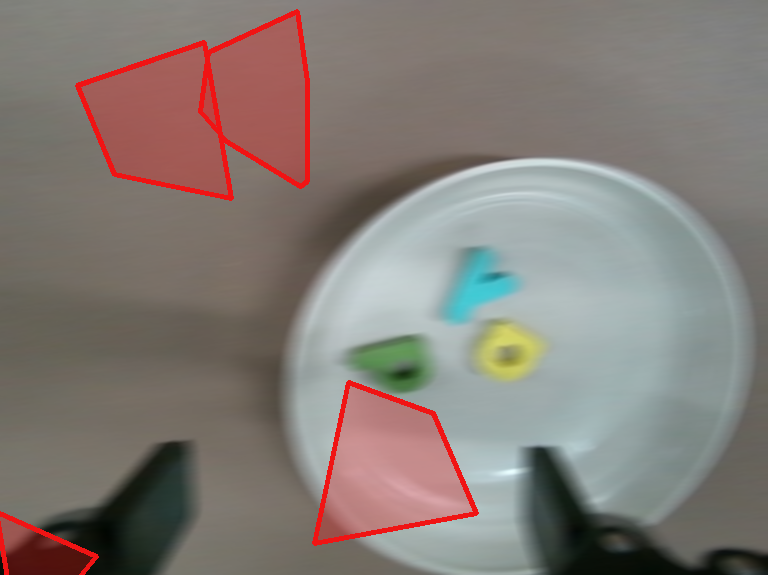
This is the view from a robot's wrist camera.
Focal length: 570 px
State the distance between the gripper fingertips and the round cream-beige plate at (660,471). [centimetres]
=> 18 cm
